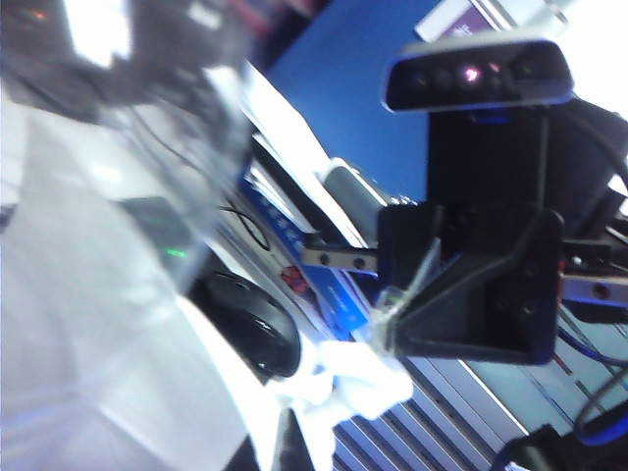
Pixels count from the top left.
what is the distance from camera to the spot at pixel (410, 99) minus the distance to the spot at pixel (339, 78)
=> -51.2 cm
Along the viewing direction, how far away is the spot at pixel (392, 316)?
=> 13.0 cm
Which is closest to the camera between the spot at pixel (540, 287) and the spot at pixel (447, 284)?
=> the spot at pixel (447, 284)
